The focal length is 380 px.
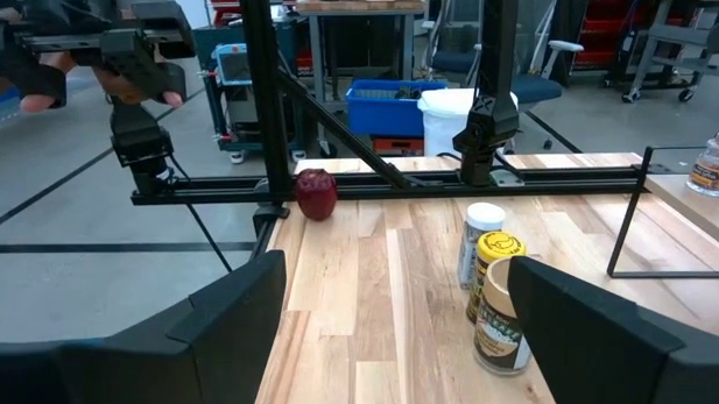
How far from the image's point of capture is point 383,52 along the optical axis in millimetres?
3175

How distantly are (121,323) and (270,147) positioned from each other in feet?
4.045

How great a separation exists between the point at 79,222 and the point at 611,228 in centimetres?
246.2

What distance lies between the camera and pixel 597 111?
344.3 centimetres

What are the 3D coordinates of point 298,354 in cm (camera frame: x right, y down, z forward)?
(-6.6, 16.7, 41.3)

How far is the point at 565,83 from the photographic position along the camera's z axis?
169.29 inches

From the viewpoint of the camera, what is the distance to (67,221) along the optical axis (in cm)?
211.2

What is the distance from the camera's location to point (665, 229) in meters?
0.589

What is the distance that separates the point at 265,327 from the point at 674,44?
487.4 cm

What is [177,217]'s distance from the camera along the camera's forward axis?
83.50 inches

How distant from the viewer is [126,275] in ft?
5.559

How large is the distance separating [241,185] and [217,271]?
1104 millimetres

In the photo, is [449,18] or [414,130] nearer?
[414,130]

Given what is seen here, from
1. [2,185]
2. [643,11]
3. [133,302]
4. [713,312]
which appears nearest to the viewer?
[713,312]

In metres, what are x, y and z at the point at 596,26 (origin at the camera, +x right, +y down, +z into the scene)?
(2.452, -1.824, 3.864)

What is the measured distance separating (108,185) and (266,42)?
2.438 m

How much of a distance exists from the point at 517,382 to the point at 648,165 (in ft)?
0.956

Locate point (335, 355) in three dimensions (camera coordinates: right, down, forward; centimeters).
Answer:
(-2.7, 16.8, 41.2)

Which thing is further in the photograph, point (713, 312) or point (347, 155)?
point (347, 155)

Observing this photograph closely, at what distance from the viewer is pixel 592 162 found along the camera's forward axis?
31.79 inches

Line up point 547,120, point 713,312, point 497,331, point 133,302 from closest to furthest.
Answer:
point 497,331 < point 713,312 < point 133,302 < point 547,120

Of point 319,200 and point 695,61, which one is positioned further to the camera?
point 695,61

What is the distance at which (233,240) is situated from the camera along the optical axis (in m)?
1.875
